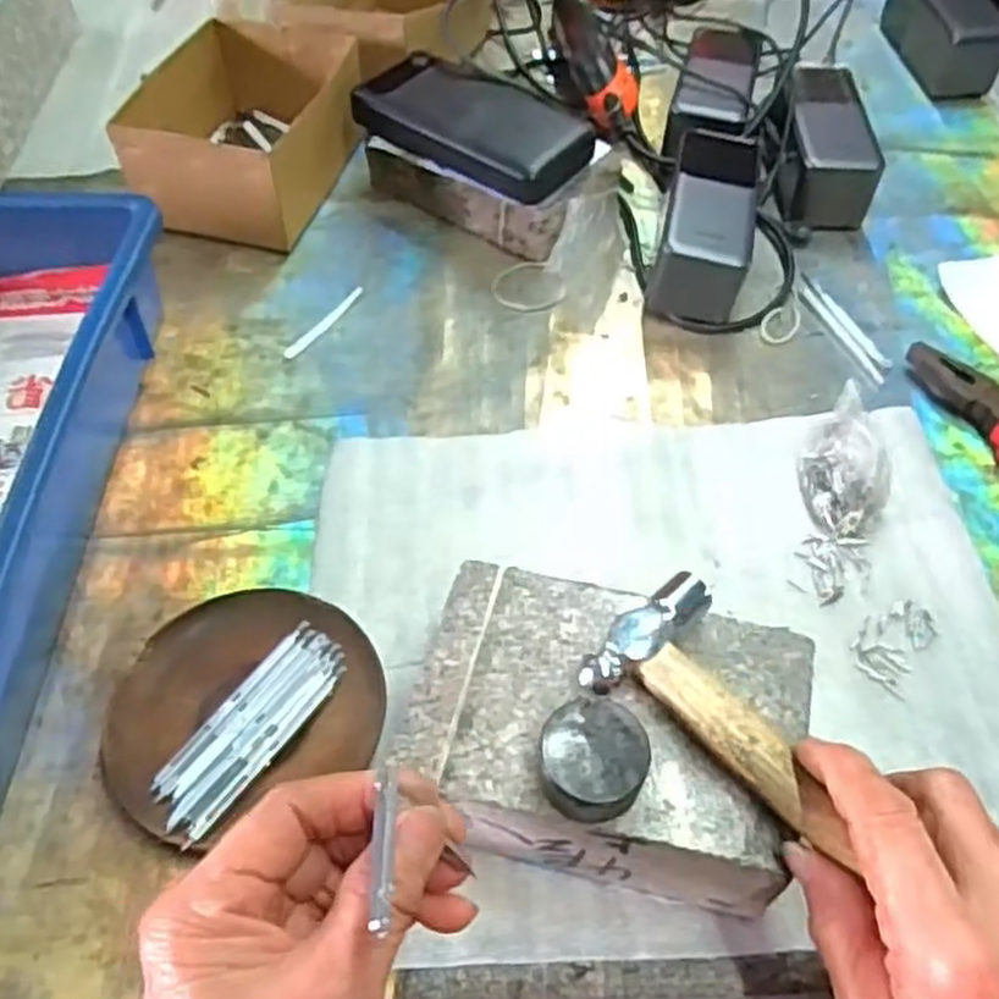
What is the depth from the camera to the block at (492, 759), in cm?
36.0
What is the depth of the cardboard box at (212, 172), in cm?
61.2
